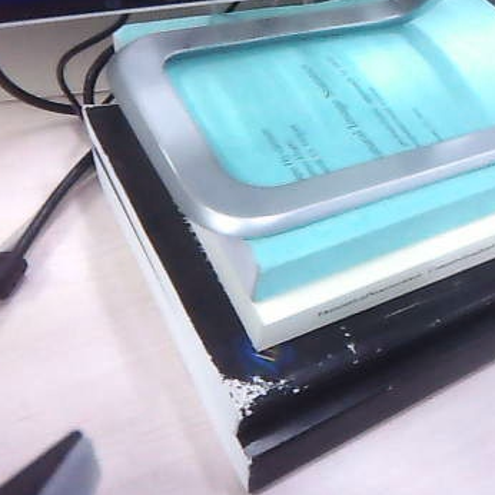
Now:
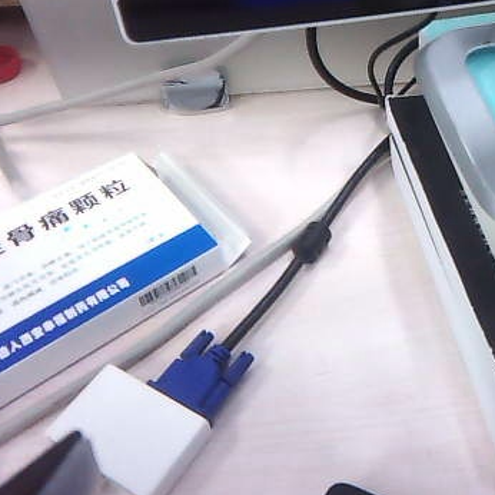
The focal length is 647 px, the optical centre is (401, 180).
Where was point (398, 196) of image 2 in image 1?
[108, 213]
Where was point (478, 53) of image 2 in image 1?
[178, 58]
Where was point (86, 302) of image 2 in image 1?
out of view
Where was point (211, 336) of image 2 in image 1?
out of view
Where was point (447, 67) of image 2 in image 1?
[144, 73]
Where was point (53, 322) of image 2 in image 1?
out of view
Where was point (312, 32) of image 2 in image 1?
out of view
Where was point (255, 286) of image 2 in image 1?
out of view
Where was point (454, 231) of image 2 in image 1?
[166, 242]
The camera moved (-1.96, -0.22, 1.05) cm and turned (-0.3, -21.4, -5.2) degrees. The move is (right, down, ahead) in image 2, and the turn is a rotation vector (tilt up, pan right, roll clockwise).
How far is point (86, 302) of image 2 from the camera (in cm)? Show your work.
In image 1: out of view, so can't triangulate
Depth by eye ~ 32.5 cm
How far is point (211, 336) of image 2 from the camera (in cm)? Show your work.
In image 1: out of view, so can't triangulate
Depth by eye ~ 32.7 cm
